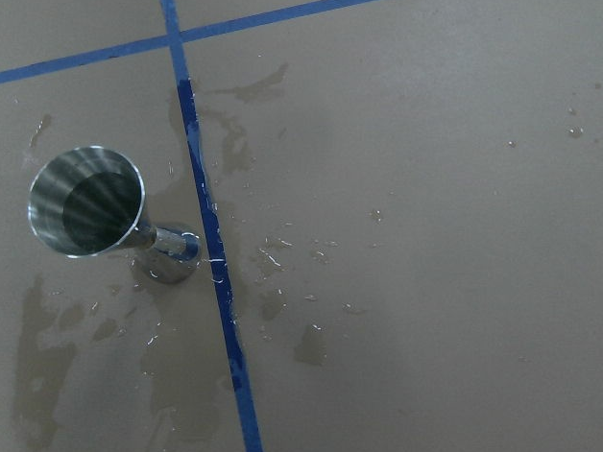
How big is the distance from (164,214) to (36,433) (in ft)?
0.507

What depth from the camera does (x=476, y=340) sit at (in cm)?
27.9

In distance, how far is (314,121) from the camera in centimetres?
31.7

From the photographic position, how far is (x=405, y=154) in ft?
1.017

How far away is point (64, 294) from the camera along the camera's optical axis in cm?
29.1

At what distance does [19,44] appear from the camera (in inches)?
13.26

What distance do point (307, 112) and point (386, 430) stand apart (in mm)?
216

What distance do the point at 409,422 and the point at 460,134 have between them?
19.4 centimetres

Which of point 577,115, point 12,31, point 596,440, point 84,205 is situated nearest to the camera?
point 84,205

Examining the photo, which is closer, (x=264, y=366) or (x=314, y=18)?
(x=264, y=366)

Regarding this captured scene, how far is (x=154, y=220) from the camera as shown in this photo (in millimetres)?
302

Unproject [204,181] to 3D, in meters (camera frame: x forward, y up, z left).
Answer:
(0.308, 0.030, 0.067)

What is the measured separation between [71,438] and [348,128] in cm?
26.7

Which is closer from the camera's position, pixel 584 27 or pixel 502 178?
pixel 502 178

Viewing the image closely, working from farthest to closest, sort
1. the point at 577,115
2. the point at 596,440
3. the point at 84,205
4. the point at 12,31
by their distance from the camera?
the point at 12,31 → the point at 577,115 → the point at 596,440 → the point at 84,205

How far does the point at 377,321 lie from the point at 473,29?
0.228 metres

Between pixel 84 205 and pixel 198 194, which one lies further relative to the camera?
pixel 198 194

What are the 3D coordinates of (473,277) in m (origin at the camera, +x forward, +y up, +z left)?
(0.289, -0.034, -0.112)

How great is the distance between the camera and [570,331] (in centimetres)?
27.9

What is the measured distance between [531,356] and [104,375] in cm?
26.7

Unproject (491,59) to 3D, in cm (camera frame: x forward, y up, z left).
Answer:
(32.6, 12.2, -13.9)

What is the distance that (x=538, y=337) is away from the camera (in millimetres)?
279

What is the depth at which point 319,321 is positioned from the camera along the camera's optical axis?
0.284 m
